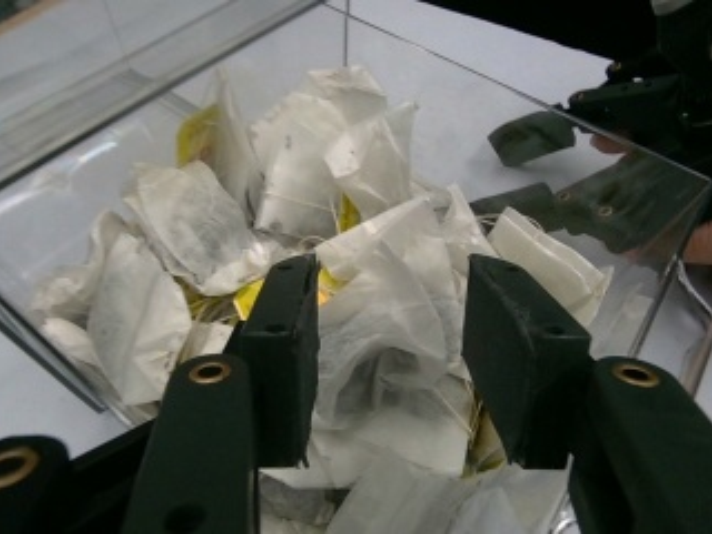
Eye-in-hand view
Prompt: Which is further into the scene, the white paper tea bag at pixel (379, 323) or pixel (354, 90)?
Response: pixel (354, 90)

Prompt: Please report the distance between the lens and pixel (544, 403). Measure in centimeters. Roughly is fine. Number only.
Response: 7

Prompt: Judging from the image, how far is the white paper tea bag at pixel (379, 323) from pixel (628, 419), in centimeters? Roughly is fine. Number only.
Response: 6

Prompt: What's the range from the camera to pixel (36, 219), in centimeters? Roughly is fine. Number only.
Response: 24

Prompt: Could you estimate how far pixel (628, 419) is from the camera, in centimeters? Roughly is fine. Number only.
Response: 6

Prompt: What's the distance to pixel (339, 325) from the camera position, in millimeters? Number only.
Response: 124

